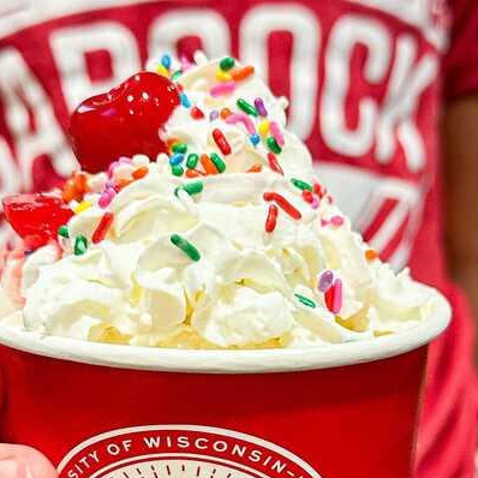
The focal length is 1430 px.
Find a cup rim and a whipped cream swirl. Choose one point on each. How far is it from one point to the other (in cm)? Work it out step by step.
Cup rim: at (192, 354), depth ≈ 26.3 cm
Whipped cream swirl: at (215, 240), depth ≈ 28.6 cm
Offset in the image plane ≈ 2.3 cm
Depth offset = 28.6 - 26.3 = 2.3 cm
Distance = sqrt(offset in the image plane^2 + depth offset^2) = sqrt(2.3^2 + 2.3^2) = 3.3 cm
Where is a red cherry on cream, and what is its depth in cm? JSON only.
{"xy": [123, 121], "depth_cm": 30.1}
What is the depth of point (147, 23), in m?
0.373
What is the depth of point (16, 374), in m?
0.283
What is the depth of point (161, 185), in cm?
29.4
